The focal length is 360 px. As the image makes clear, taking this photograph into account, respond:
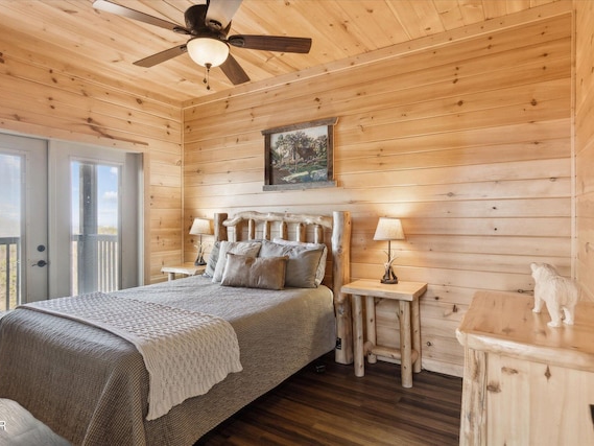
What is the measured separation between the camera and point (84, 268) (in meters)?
3.66

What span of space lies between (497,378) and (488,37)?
263cm

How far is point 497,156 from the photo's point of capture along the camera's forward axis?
2.69 meters

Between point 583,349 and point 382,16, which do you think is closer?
point 583,349

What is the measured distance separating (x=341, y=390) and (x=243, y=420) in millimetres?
771

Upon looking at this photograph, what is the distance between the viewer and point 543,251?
254 centimetres

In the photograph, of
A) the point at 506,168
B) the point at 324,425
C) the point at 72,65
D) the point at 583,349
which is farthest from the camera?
the point at 72,65

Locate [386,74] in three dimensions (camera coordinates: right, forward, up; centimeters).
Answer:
(79, 316, 130)

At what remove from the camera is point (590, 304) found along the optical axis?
1422 millimetres

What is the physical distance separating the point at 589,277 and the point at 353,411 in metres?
1.55

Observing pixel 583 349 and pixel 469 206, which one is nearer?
pixel 583 349

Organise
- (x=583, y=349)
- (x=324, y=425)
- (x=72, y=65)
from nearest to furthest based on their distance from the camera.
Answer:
(x=583, y=349) < (x=324, y=425) < (x=72, y=65)

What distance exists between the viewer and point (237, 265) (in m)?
3.10

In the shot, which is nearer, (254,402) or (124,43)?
(254,402)

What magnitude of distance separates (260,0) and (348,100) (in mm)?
1237

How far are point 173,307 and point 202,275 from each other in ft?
4.31

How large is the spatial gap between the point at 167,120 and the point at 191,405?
3570 millimetres

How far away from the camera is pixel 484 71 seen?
2.75 metres

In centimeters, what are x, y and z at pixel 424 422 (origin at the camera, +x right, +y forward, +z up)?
(79, 224, -124)

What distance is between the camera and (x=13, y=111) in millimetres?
3062

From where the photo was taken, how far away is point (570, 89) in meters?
2.45

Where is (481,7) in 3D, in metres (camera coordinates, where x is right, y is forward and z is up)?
(1.31, 2.56, 1.52)

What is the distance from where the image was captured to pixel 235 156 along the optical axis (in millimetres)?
4102
